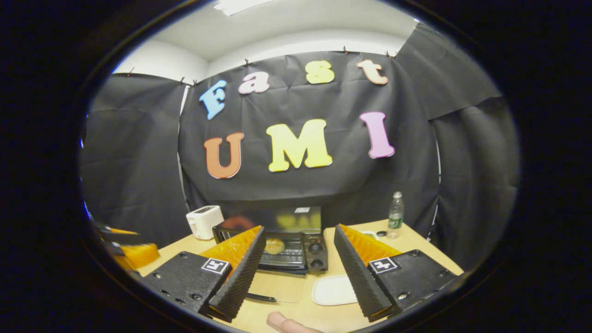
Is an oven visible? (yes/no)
yes
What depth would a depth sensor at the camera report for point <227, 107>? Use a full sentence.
In camera coordinates, point <227, 107> has a depth of 867 mm.
